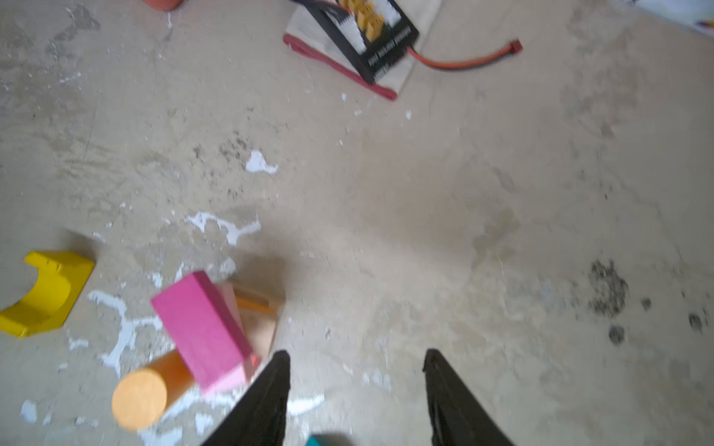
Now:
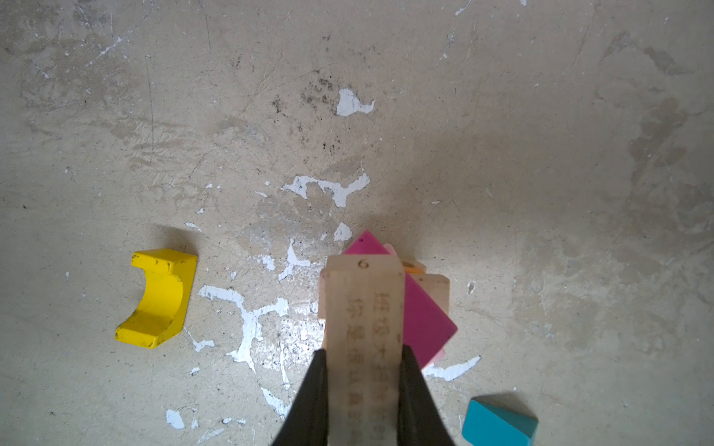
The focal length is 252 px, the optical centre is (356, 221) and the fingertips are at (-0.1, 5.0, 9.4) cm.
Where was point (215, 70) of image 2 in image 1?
[153, 114]
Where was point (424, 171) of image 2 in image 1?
[307, 228]
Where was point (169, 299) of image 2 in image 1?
[55, 296]
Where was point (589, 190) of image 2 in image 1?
[438, 269]
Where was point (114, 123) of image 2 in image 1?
[54, 137]
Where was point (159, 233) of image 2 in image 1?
[65, 237]
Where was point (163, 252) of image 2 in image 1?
[60, 254]
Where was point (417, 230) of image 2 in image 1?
[292, 276]
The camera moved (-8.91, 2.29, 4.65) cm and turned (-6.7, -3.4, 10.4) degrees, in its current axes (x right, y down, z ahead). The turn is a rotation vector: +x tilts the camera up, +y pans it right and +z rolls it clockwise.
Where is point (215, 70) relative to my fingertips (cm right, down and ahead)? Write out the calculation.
Same point in image 1: (153, 114)
Lens distortion: small
Without the rotation = (153, 114) rotated by (6.7, 3.4, -10.4) degrees = (149, 122)
Parallax in x = 149 − 215 = -66 px
Pixels from centre = 149 − 356 = -207 px
Depth = (focal length × move right − pixels from centre × move ahead) ÷ parallax = (252 × (-8.91) − (-207) × 4.65) ÷ (-66) = (-2245.32 − (-962.55)) ÷ (-66) = -1282.77 ÷ (-66) = 19.4 cm
Right of the camera ≈ -10.9 cm
Down from the camera ≈ -11.0 cm
Offset = (right, down, depth) − fingertips = (-10.9, -11.0, 19.4) − (-0.1, 5.0, 9.4) = (-10.8, -16.0, 10.0) cm
Between the fingers? no
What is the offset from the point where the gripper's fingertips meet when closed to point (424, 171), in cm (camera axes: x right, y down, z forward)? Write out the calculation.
Same point in image 1: (307, 228)
Lens distortion: small
Without the rotation = (307, 228) rotated by (6.7, 3.4, -10.4) degrees = (322, 206)
Parallax in x = 322 − 424 = -102 px
Pixels from centre = 322 − 356 = -34 px
Depth = (focal length × move right − pixels from centre × move ahead) ÷ parallax = (252 × (-8.91) − (-34) × 4.65) ÷ (-102) = (-2245.32 − (-158.1)) ÷ (-102) = -2087.22 ÷ (-102) = 20.5 cm
Right of the camera ≈ 5.5 cm
Down from the camera ≈ -3.8 cm
Offset = (right, down, depth) − fingertips = (5.5, -3.8, 20.5) − (-0.1, 5.0, 9.4) = (5.6, -8.8, 11.1) cm
Between the fingers? no
